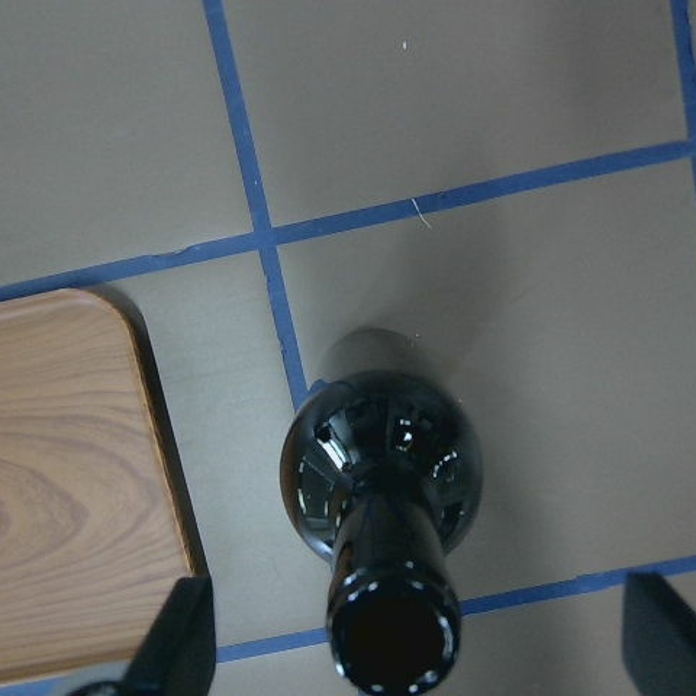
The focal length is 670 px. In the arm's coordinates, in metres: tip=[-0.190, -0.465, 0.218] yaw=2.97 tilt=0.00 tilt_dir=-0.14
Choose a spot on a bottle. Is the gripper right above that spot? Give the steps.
Bottle: pixel (379, 457)
Going straight down, the gripper lands at: (414, 591)
Gap right in the picture ~ -0.007 m
Gap up in the picture ~ 0.018 m
Picture right, in the arm's axes = (cos(yaw), sin(yaw)) = (cos(2.97), sin(2.97)) = (-0.985, 0.171)
Picture up, in the arm's axes = (-sin(yaw), cos(yaw)) = (-0.171, -0.985)
Move = gap right * picture right + gap up * picture up = -0.007 * (-0.985, 0.171) + 0.018 * (-0.171, -0.985) = (0.004, -0.019) m
New position = tip + move = (-0.190, -0.465) + (0.004, -0.019) = (-0.186, -0.484) m
Distance to move = sqrt(0.004**2 + (-0.019)**2) = 0.019 m
Lined up (within 0.02 m)? 0.019 < 0.02, so yes
